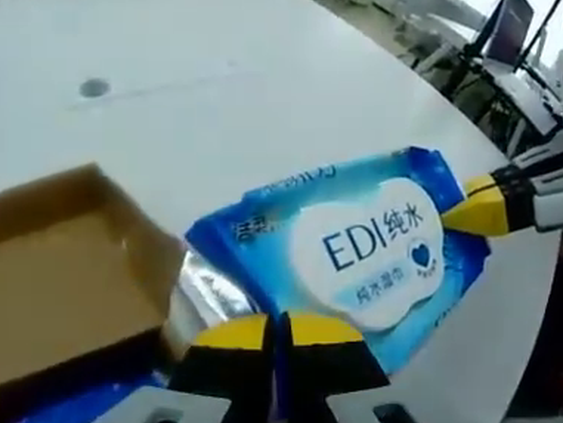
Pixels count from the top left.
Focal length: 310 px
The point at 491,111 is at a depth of 1643 millimetres.
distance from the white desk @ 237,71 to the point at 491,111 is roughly 1940 millimetres
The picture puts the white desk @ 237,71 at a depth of 428 millimetres.
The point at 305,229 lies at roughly 143 millimetres from the camera.
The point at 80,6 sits 436 millimetres from the camera.
